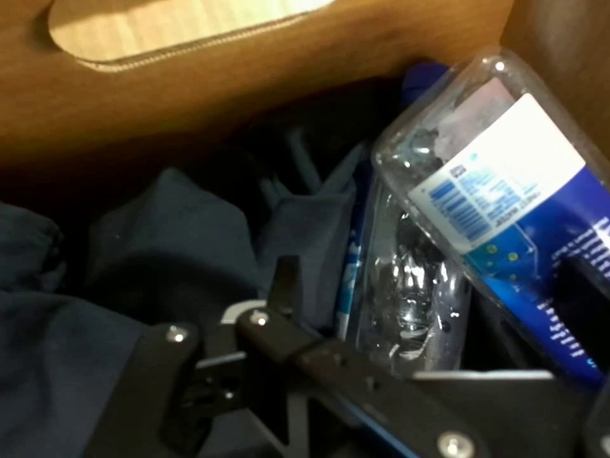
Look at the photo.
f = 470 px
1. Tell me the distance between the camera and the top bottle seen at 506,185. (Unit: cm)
14.8 centimetres
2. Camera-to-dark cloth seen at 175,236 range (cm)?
17.4 centimetres
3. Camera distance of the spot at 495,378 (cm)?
9.4 centimetres
